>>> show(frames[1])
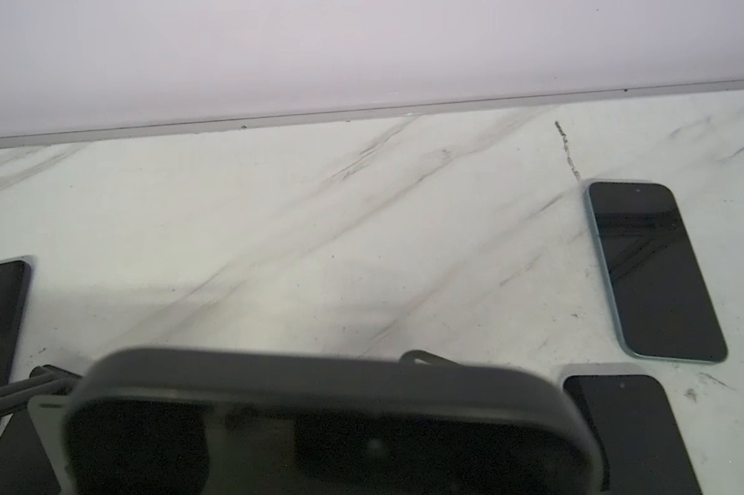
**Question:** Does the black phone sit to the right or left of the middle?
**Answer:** right

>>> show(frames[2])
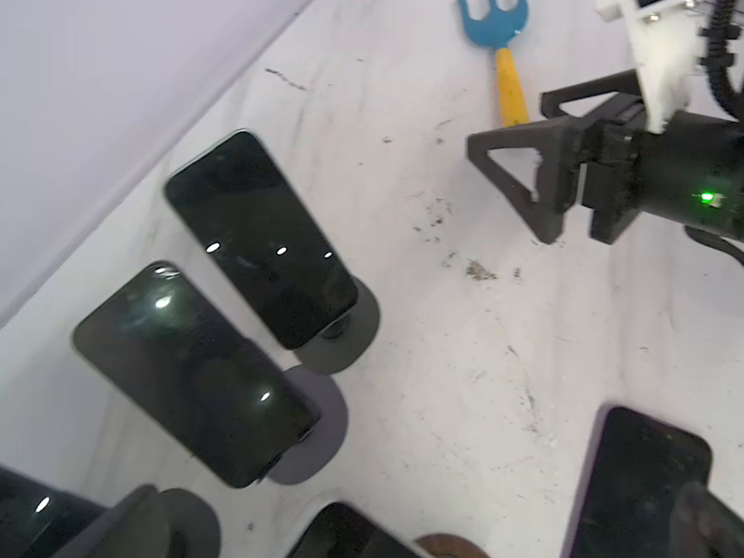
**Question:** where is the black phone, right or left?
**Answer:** left

